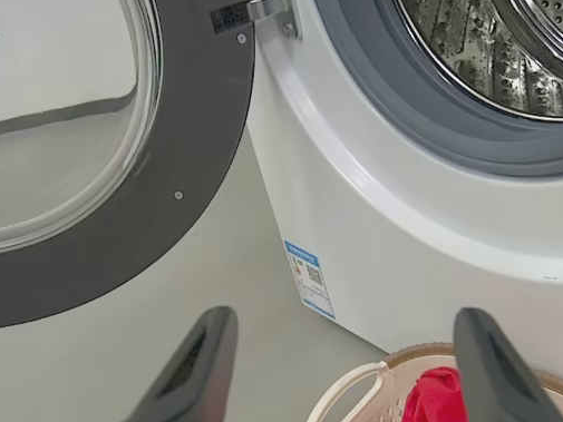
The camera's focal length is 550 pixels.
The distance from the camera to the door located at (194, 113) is 50.2 cm.
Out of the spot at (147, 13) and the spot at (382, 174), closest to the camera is the spot at (147, 13).
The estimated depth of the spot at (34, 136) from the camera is 45.5 cm.
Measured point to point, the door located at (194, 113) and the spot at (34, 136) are 13.2 cm apart.
